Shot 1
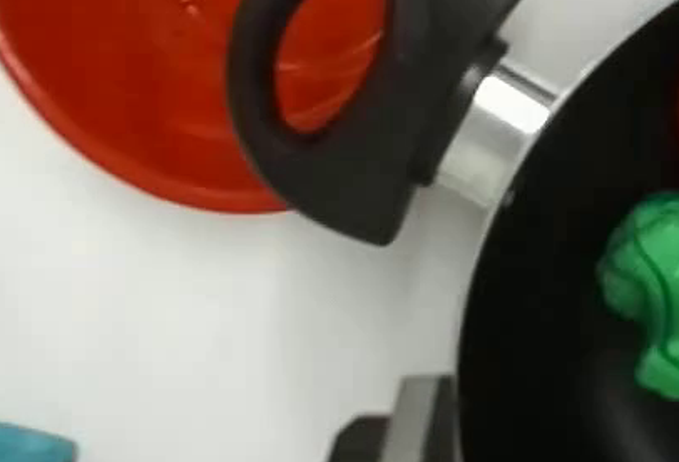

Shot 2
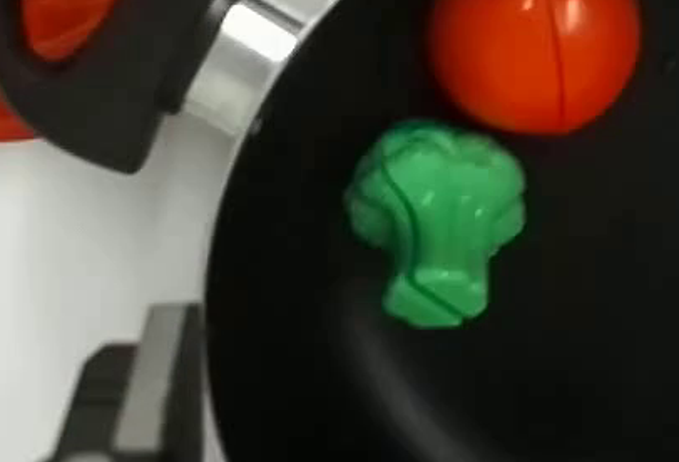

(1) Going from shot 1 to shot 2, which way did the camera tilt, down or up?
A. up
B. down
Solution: B.
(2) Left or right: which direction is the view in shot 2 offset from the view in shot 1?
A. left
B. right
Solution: B.
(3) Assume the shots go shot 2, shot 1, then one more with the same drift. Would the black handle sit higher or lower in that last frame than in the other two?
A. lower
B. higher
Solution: A.
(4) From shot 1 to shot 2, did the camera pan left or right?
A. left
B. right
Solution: B.
